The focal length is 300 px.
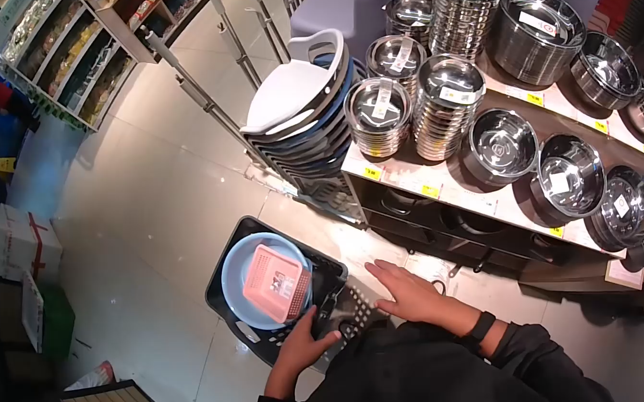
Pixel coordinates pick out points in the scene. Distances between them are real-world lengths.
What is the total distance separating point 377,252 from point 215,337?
95.7cm

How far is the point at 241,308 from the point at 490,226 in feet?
2.761

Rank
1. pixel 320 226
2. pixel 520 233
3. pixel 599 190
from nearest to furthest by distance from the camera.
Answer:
pixel 599 190
pixel 520 233
pixel 320 226

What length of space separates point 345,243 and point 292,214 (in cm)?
30.8

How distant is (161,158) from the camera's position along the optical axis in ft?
7.493

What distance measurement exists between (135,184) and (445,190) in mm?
2616

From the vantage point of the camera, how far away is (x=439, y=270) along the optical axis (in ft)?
4.128

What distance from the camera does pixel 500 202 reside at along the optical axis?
56.9cm

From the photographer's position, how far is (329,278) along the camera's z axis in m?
1.321

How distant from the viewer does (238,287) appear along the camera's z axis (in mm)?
982

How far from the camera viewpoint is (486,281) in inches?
46.01

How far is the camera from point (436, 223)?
1027mm

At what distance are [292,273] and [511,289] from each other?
1002 millimetres

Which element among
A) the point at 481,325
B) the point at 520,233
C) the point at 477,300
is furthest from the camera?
the point at 477,300

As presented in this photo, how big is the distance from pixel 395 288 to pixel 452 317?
110mm

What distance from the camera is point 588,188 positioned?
17.94 inches

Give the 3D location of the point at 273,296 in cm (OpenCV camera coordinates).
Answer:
(-17.4, 32.7, 97.6)

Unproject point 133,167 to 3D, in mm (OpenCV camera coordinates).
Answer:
(-1617, -252, 2114)

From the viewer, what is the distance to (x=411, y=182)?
0.627 meters

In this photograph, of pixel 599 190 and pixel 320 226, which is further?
pixel 320 226

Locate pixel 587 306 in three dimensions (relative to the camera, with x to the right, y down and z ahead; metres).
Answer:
(1.339, 0.591, 0.991)

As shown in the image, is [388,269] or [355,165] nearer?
[388,269]

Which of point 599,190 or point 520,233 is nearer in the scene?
point 599,190
